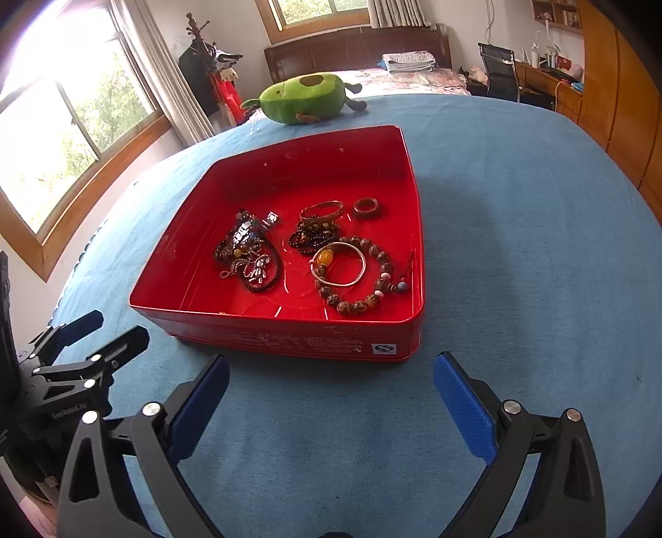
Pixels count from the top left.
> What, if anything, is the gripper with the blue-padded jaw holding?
Nothing
> Which has the larger distance to the camera, the spot at pixel (408, 90) or the spot at pixel (470, 151)?
The spot at pixel (408, 90).
> For the spot at pixel (472, 291) and the spot at pixel (309, 193), whose distance to the camera is larger?
I'd go with the spot at pixel (309, 193).
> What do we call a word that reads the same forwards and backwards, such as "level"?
A palindrome
> What's the camera's distance to the red tin near (289, 165)? Give it in meters.
The depth is 0.297 m.
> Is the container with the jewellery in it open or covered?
Open
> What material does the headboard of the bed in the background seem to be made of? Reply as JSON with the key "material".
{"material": "wood"}
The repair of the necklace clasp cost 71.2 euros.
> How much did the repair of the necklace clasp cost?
The repair cost 71.2 euros.
